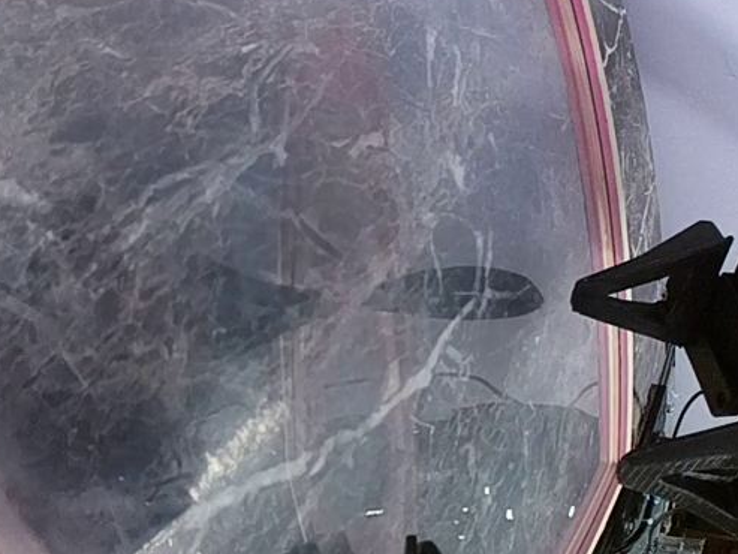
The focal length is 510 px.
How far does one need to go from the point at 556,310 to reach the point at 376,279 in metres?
0.14

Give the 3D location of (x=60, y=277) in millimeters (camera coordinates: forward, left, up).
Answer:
(79, 54, 0)

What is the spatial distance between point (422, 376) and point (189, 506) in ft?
0.28

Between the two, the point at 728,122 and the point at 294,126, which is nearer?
the point at 294,126

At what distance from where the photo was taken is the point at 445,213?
6.60 inches

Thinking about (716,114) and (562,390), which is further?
(716,114)

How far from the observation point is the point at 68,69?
0.251 feet

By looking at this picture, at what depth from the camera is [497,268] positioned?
0.647 ft

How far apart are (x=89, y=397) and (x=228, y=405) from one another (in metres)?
0.03

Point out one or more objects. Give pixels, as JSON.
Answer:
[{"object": "clear pane", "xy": [258, 231]}]

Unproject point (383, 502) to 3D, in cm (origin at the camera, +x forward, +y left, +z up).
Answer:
(14.9, -0.5, -7.0)

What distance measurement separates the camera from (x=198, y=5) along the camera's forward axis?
96mm

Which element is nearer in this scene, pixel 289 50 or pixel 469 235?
pixel 289 50

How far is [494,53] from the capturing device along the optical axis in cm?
19.5

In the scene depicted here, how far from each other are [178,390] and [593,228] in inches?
10.31

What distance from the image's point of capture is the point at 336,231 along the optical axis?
13.0 cm

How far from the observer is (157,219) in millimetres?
93

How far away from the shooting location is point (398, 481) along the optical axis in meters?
0.15
